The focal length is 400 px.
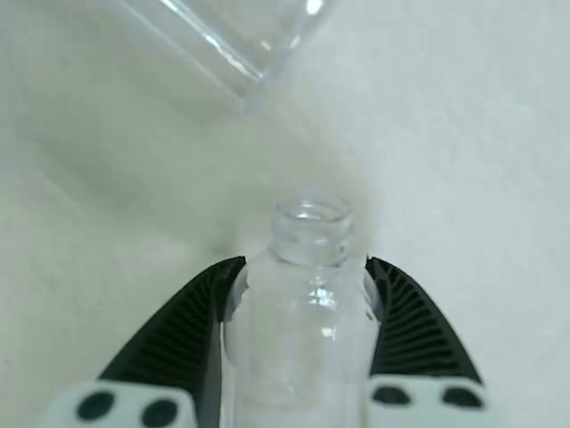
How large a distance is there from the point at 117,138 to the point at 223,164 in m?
0.030

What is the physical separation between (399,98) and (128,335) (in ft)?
0.384

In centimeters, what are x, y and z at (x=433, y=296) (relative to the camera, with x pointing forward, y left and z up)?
(13.1, -4.6, -2.7)

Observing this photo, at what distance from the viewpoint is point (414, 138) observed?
0.111 m

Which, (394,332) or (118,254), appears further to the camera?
(118,254)

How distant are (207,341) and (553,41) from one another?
0.369 feet

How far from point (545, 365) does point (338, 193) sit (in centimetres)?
9.9

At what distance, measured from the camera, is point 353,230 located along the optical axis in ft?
0.400

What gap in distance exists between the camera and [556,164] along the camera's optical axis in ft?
0.371

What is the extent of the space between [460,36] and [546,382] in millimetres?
124

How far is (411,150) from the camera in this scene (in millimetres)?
112

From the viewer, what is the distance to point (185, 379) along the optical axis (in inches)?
3.23

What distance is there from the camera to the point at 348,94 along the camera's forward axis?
10.7 cm

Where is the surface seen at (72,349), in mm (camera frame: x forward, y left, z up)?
(143, 78, -48)

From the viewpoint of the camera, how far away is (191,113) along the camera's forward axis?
0.109m

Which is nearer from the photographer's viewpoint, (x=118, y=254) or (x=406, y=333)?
(x=406, y=333)

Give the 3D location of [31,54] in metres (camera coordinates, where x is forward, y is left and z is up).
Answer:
(0.104, 0.068, 0.041)

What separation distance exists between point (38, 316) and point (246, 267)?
0.251 feet

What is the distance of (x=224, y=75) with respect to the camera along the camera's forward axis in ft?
0.345

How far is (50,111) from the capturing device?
0.110m

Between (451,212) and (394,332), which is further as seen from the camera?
(451,212)
